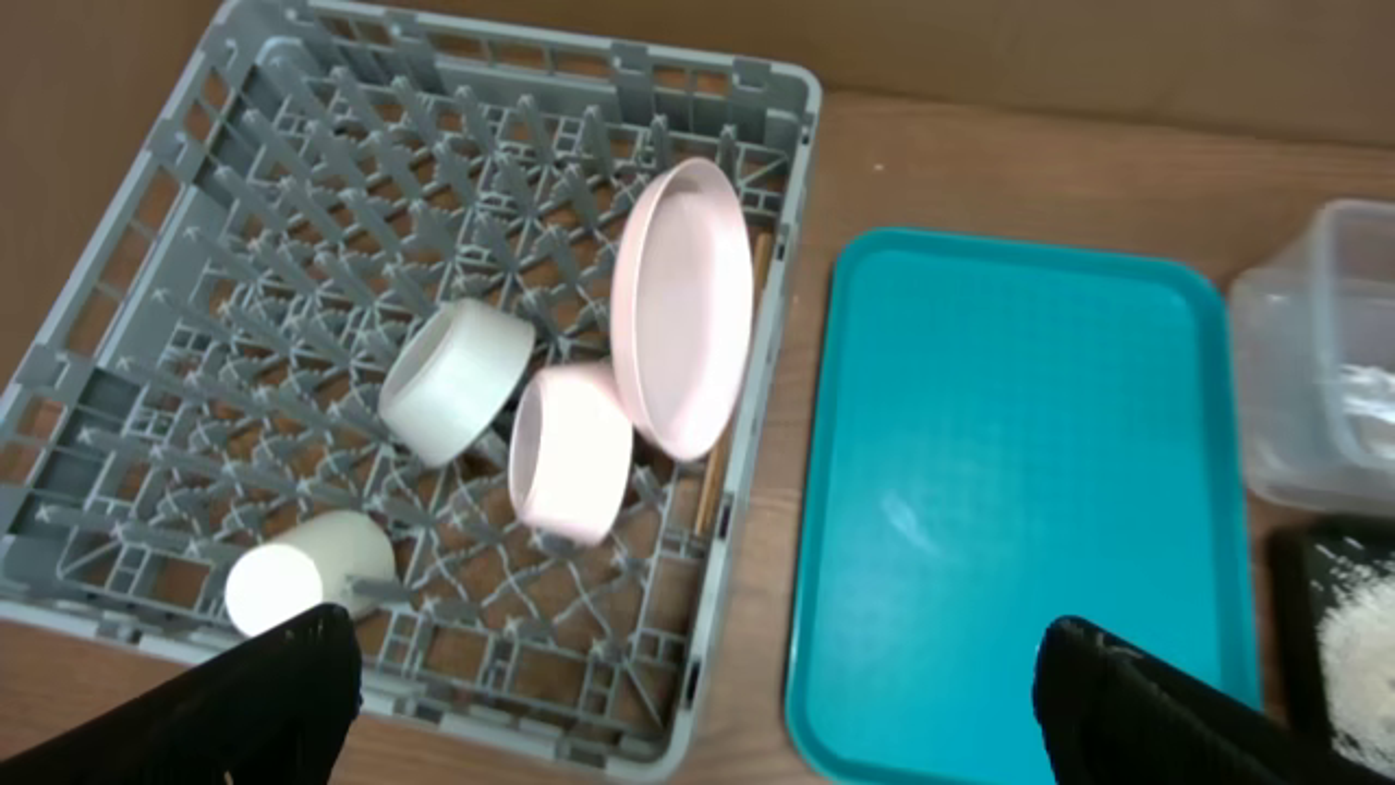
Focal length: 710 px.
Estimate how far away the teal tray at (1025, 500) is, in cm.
49.8
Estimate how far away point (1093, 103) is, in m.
0.609
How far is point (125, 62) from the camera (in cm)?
60.3
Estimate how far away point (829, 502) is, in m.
0.518
